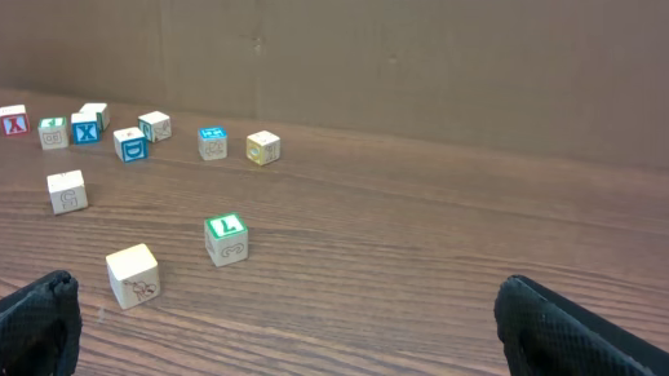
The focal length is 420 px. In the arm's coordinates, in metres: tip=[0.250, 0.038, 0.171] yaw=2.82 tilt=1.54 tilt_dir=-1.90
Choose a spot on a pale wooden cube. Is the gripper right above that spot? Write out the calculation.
Pale wooden cube: pixel (262, 142)
Where the gripper would land: below the picture
Offset right in the picture ≈ -0.035 m
Offset up in the picture ≈ 0.386 m
Picture right, in the arm's axes = (cos(yaw), sin(yaw)) = (cos(2.82), sin(2.82)) = (-0.949, 0.316)
Picture up, in the arm's axes = (-sin(yaw), cos(yaw)) = (-0.316, -0.949)
Move = offset right · picture right + offset up · picture up = -0.035 · (-0.949, 0.316) + 0.386 · (-0.316, -0.949) = (-0.089, -0.377) m
Goal = tip + move = (0.250, 0.038) + (-0.089, -0.377) = (0.161, -0.339) m
Distance to move = √((-0.089)² + (-0.377)²) = 0.387 m
Lined up (within 0.02 m)? 0.387 ≥ 0.02, so no
